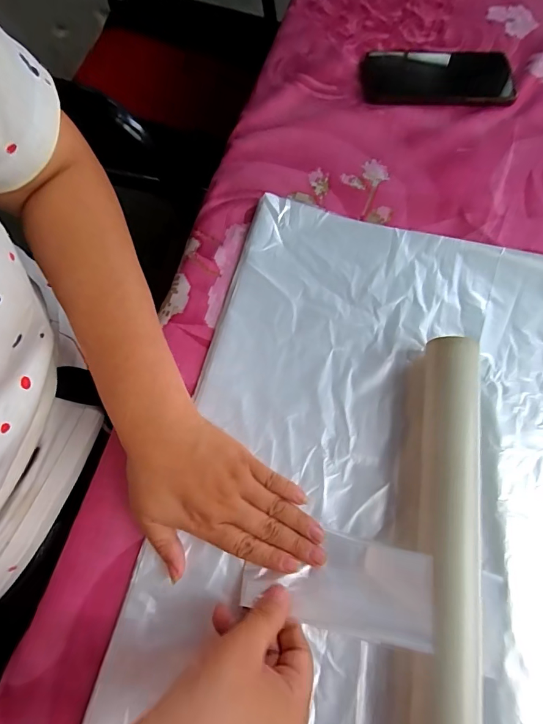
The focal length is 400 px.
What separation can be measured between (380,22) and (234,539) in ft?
1.906

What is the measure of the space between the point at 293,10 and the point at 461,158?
11.46 inches

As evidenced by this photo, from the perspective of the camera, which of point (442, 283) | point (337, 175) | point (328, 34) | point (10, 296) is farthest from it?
point (328, 34)

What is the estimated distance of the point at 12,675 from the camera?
0.272 meters

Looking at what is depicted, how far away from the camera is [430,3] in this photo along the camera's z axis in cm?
46.9

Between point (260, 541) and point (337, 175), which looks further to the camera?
point (337, 175)

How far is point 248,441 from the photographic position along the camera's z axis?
31.5cm

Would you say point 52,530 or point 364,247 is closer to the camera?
point 52,530

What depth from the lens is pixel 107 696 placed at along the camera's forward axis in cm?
25.5

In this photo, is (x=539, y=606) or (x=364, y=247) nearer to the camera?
(x=539, y=606)

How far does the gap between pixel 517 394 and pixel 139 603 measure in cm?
32.6

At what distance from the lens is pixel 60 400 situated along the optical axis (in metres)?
0.313

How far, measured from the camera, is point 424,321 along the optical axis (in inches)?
13.40

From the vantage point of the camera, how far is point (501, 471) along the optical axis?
0.981 feet

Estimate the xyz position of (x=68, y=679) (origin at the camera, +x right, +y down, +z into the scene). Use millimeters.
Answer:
(-133, 209, 263)

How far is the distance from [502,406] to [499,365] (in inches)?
1.36

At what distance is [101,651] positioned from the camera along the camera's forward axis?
269mm

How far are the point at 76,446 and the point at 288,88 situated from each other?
429 mm

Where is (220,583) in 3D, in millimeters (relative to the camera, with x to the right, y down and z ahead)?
(-36, 156, 282)

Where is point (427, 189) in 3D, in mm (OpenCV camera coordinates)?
(156, -173, 393)

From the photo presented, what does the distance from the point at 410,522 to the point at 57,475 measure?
0.273 m

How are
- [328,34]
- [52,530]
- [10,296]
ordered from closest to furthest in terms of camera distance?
[10,296], [52,530], [328,34]

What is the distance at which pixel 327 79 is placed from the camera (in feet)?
1.441
